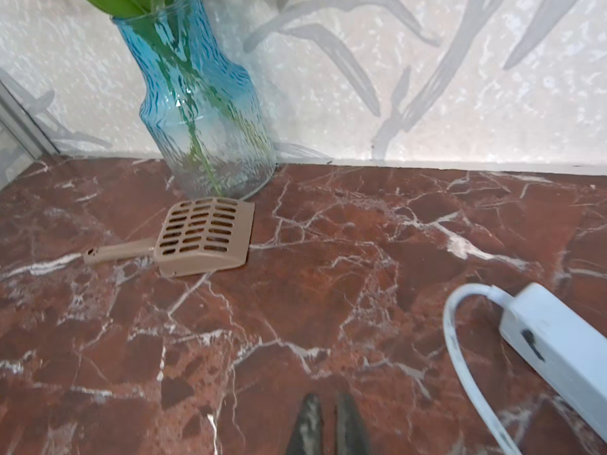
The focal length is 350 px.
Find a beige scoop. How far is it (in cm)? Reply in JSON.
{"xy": [201, 235], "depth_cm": 35.5}
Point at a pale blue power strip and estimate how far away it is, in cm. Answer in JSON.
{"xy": [593, 381], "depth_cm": 19.3}
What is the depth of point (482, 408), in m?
0.227
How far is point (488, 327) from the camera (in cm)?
26.5
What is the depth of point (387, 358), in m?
0.264
